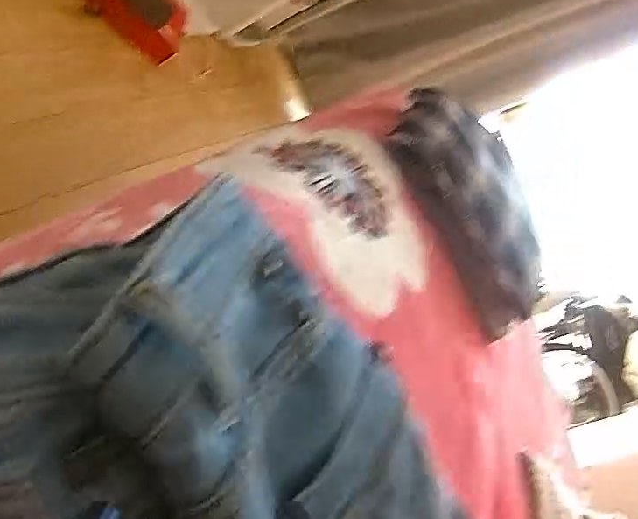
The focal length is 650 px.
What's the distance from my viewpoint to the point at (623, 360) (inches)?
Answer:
That's 89.8 inches.
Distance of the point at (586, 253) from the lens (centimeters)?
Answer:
Somewhere near 283.2 centimeters.
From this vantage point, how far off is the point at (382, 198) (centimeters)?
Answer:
The depth is 57.0 centimeters.
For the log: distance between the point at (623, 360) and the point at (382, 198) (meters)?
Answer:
Straight line: 2.072 meters.
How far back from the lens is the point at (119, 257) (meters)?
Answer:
Close to 0.258 meters.
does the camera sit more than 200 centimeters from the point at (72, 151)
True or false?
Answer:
False
